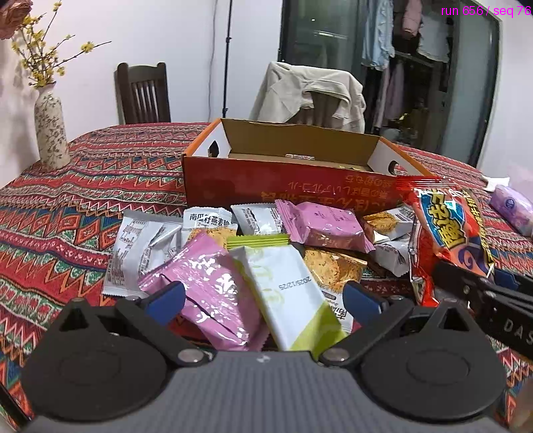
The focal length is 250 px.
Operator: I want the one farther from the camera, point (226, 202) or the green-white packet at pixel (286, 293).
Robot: point (226, 202)
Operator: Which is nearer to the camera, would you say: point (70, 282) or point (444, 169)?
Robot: point (70, 282)
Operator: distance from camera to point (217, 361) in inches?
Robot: 2.3 in
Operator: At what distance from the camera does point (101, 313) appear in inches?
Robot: 3.0 in
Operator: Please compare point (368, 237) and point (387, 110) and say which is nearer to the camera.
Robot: point (368, 237)
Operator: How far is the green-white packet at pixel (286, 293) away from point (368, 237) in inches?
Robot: 4.9 in
